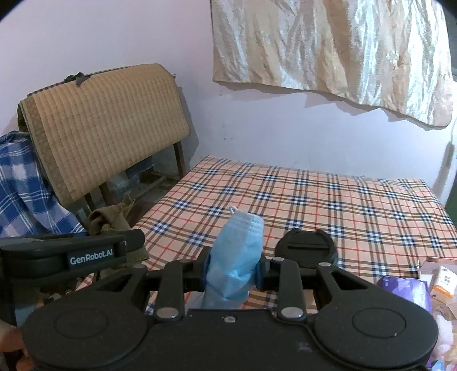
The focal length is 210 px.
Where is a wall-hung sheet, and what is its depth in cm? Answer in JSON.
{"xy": [380, 53], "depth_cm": 59.5}
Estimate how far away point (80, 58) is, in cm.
106.6
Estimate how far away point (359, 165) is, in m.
0.943
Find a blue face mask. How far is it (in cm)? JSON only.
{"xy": [237, 247], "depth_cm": 10.2}
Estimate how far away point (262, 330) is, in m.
0.049
